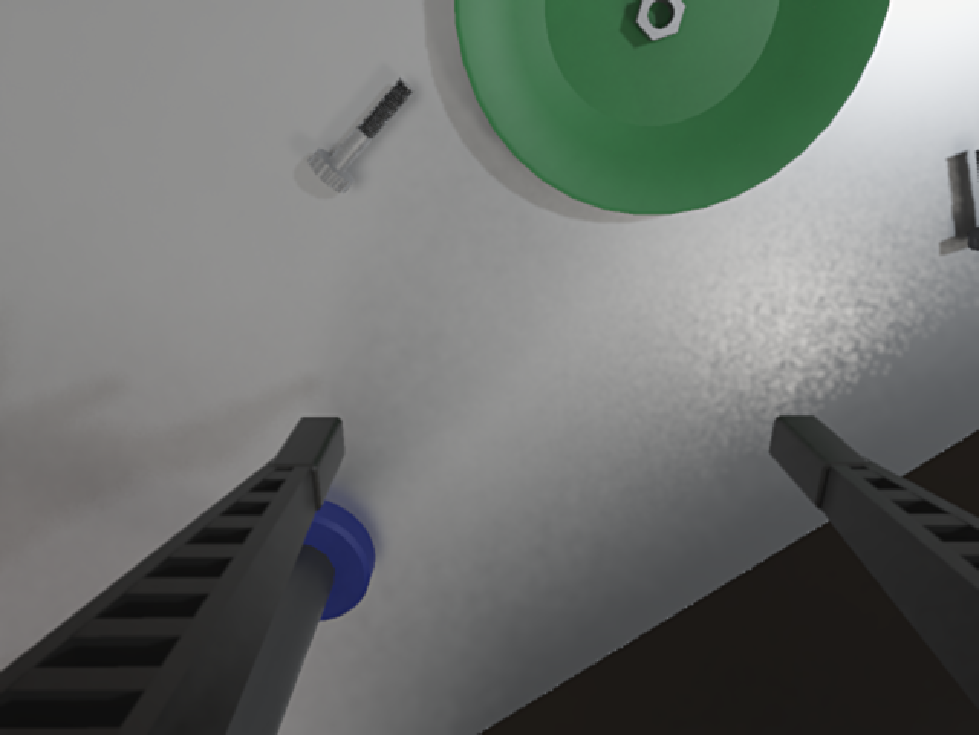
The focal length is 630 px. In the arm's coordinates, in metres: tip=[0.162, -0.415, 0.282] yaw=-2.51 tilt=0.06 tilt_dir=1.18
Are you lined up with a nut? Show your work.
Nut: at (652, 31)
Where the gripper would land: (535, 231)
Error right in the picture ≈ 0.051 m
Error up in the picture ≈ 0.095 m
Picture right, in the arm's axes = (cos(yaw), sin(yaw)) = (cos(-2.51), sin(-2.51)) = (-0.807, -0.590)
Picture up, in the arm's axes = (-sin(yaw), cos(yaw)) = (0.590, -0.807)
Move = error right × picture right + error up × picture up = 0.051 × (-0.807, -0.590) + 0.095 × (0.590, -0.807) = (0.015, -0.107) m
Goal = tip + move = (0.162, -0.415) + (0.015, -0.107) = (0.177, -0.522) m
Distance to move = √(0.015² + (-0.107)²) = 0.108 m
Lined up (within 0.02 m)? 0.108 ≥ 0.02, so no
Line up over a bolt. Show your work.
Bolt: at (358, 140)
Where the gripper would land: (535, 231)
Error right in the picture ≈ -0.090 m
Error up in the picture ≈ 0.047 m
Picture right, in the arm's axes = (cos(yaw), sin(yaw)) = (cos(-2.51), sin(-2.51)) = (-0.807, -0.590)
Picture up, in the arm's axes = (-sin(yaw), cos(yaw)) = (0.590, -0.807)
Move = error right × picture right + error up × picture up = -0.090 × (-0.807, -0.590) + 0.047 × (0.590, -0.807) = (0.100, 0.015) m
Goal = tip + move = (0.162, -0.415) + (0.100, 0.015) = (0.262, -0.400) m
Distance to move = √(0.100² + 0.015²) = 0.101 m
Lined up before moving (within 0.02 m)? 0.101 ≥ 0.02, so no
